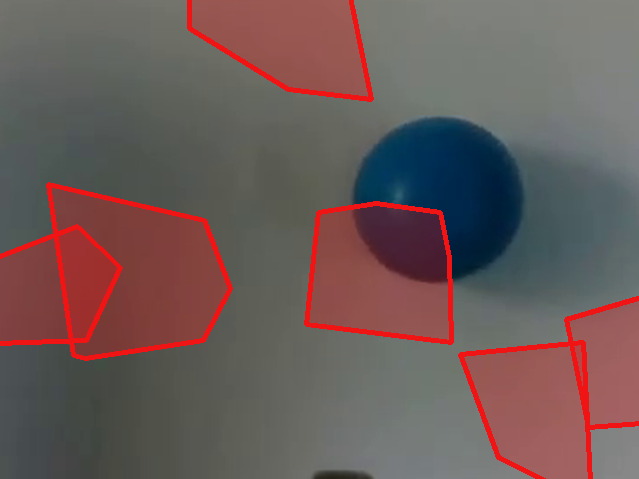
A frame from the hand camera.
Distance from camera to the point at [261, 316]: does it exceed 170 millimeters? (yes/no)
Yes.

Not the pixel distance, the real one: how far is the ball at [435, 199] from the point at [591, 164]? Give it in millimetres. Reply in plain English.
Estimated: 67 millimeters.

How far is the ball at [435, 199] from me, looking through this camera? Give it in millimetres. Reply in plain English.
It's 270 millimeters away.

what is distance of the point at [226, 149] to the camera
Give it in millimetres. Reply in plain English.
I'd estimate 311 millimeters.

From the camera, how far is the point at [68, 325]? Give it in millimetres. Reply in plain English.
Around 304 millimeters.

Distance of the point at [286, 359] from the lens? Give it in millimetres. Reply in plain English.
Roughly 305 millimeters.

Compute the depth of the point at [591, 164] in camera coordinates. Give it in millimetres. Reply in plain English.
Somewhere near 314 millimeters.

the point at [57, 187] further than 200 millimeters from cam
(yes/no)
Yes.

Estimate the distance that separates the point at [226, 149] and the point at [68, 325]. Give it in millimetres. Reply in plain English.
Around 67 millimeters.

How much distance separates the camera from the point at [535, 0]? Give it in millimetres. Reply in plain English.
About 319 millimeters from the camera.

